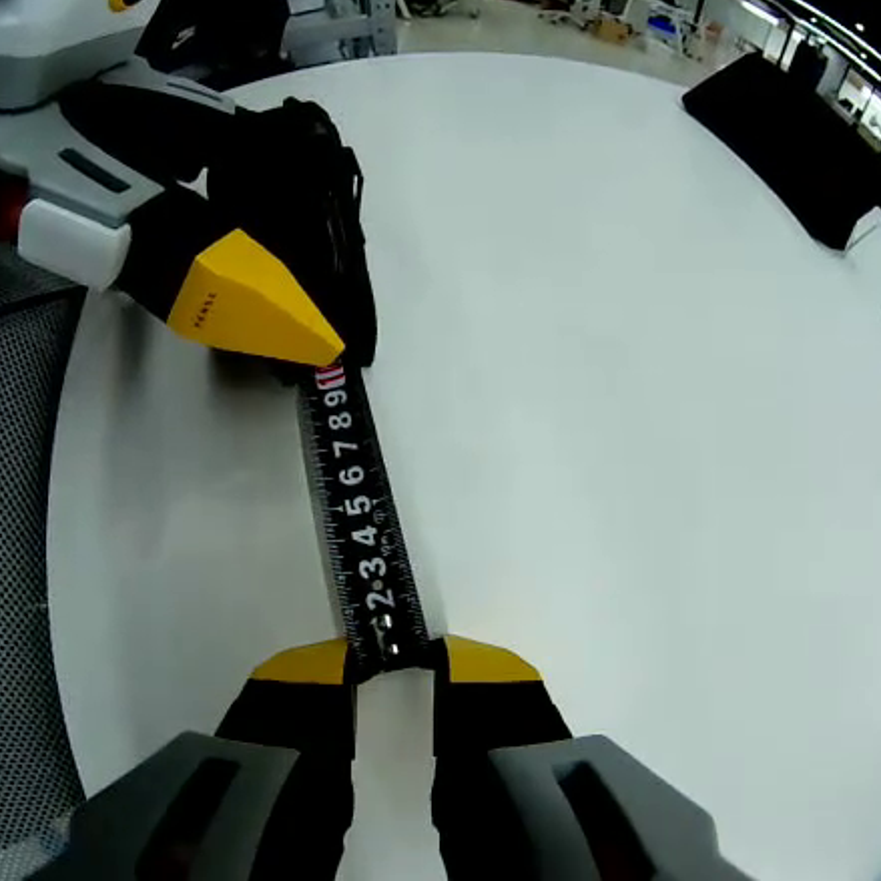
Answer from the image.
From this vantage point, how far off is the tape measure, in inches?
4.3 inches
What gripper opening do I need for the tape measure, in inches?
0.9 inches
